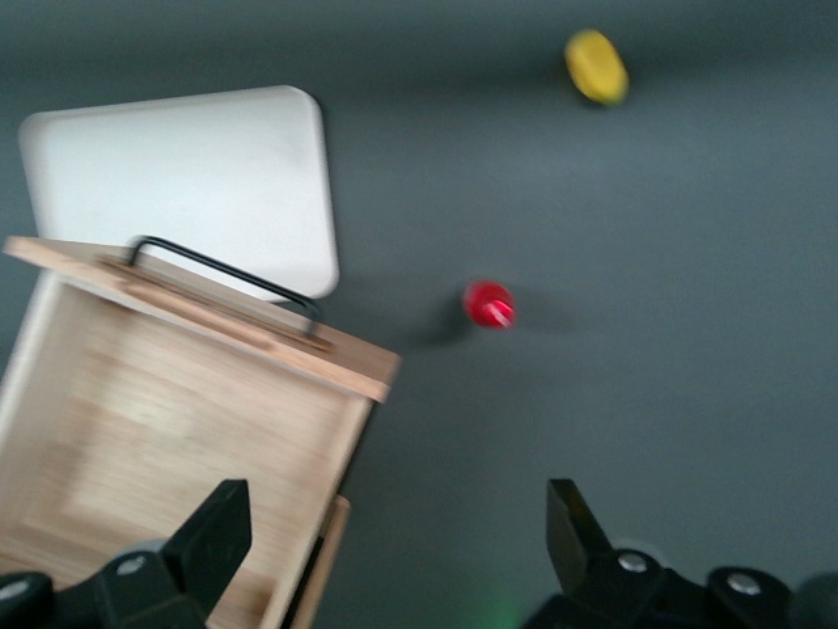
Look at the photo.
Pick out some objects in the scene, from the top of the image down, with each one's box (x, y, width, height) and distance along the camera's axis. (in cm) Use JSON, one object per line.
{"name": "yellow oval object", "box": [564, 30, 64, 76], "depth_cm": 60.3}
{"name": "white tray", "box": [20, 86, 318, 211], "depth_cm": 66.2}
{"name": "red cylindrical object", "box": [464, 280, 52, 49], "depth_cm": 53.4}

